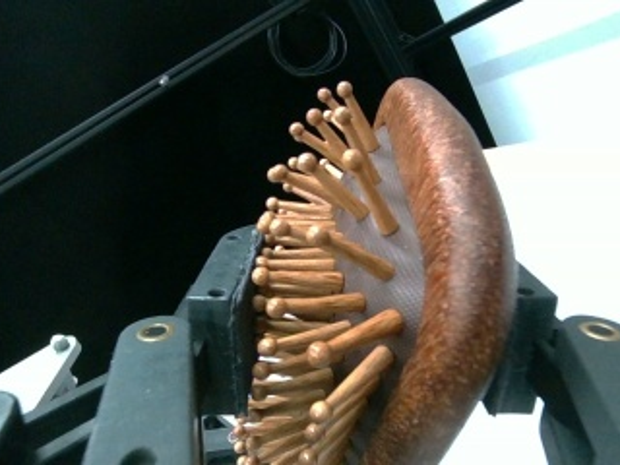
What's the z-distance of the hairbrush at (448, 241) from the camera?
About 6.4 cm.
Please compare the spot at (386, 314) and the spot at (101, 314) and say which is nearer to the camera.
The spot at (386, 314).
I'm wondering how far the spot at (374, 367) is from the hairbrush at (448, 241).
About 2.8 cm.
distance camera the spot at (500, 95)
About 154.3 cm.
Let me check the distance from the spot at (101, 314) to the spot at (500, 95).
About 152.9 cm.
